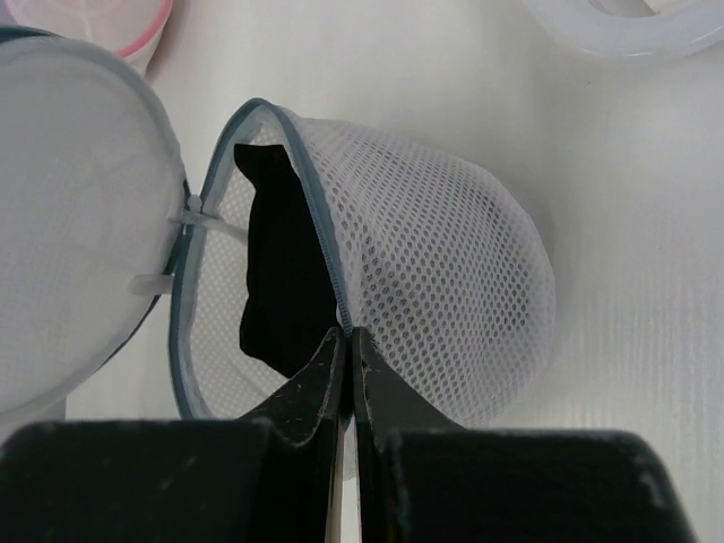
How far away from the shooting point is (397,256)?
157mm

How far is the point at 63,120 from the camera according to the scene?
6.97 inches

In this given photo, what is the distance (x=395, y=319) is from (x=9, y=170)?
159mm

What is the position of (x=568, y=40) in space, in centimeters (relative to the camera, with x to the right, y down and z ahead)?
(6.7, -7.6, 14.2)

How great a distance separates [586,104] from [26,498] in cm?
26.7

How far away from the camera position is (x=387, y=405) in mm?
83

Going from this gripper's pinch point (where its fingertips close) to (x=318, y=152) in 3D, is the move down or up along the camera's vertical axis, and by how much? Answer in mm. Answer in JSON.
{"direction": "up", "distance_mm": 64}

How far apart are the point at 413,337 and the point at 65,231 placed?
0.531 feet

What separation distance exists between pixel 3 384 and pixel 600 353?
0.935ft

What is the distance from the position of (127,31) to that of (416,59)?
30.9 centimetres

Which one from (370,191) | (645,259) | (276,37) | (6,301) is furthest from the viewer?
(276,37)

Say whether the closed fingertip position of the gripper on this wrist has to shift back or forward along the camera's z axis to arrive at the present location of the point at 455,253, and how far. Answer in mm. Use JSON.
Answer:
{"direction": "forward", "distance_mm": 28}

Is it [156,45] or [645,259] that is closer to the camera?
[645,259]

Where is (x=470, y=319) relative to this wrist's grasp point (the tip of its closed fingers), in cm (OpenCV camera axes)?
(4.7, -0.2, 3.0)

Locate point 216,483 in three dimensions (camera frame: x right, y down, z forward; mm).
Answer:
(-10, 15, 31)

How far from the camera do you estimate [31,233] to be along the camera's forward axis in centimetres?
18.6

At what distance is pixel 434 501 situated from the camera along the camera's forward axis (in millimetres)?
31

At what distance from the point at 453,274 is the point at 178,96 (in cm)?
40.6

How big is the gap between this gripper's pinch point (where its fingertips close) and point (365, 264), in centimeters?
2.4

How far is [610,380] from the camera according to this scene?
0.728 feet

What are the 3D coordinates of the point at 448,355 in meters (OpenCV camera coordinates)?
(0.034, 0.031, 0.172)

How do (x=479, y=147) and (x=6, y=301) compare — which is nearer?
(x=6, y=301)

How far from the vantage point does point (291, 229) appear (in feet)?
0.796

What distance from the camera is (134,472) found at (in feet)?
0.104

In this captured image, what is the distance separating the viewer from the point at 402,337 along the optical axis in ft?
0.519

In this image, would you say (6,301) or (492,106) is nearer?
(6,301)

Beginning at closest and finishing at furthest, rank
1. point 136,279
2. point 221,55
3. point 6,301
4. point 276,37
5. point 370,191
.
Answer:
point 370,191
point 6,301
point 136,279
point 276,37
point 221,55
